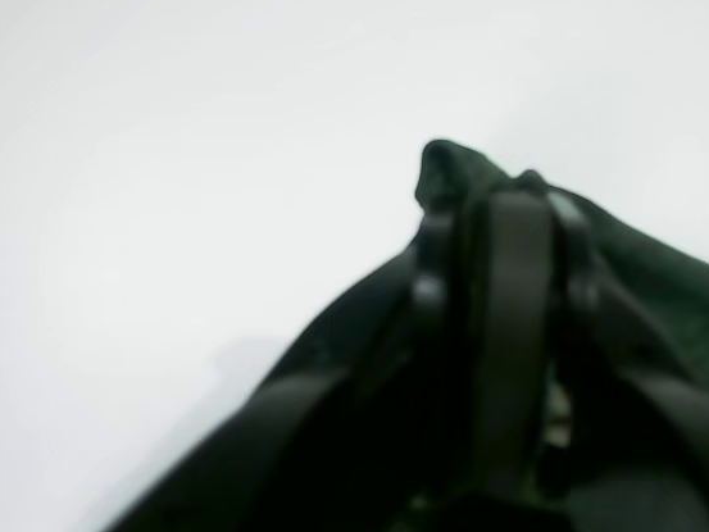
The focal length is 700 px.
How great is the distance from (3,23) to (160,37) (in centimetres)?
4.1

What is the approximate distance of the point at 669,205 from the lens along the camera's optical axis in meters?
0.220

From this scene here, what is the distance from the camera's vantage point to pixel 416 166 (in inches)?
8.65

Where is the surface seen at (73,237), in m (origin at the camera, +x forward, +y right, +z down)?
(0.208, -0.073, -0.007)

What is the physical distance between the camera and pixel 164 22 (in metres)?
0.228

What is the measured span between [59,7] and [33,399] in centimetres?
11.4

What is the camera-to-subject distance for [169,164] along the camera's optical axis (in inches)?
8.48

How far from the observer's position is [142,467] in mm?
191

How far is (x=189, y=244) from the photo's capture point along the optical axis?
0.685ft

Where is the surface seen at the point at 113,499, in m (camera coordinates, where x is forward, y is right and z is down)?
(0.188, -0.058, 0.059)

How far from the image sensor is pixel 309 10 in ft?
0.766

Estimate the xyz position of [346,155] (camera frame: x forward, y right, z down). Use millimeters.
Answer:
(219, -1, -33)

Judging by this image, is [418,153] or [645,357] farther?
[418,153]

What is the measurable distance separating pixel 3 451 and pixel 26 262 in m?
0.049

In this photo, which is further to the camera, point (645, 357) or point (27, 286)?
point (27, 286)

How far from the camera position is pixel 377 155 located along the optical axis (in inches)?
8.67

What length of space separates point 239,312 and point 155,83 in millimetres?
73

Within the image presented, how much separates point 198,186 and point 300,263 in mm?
36

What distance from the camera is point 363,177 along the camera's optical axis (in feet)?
0.714

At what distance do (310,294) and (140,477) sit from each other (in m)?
0.064
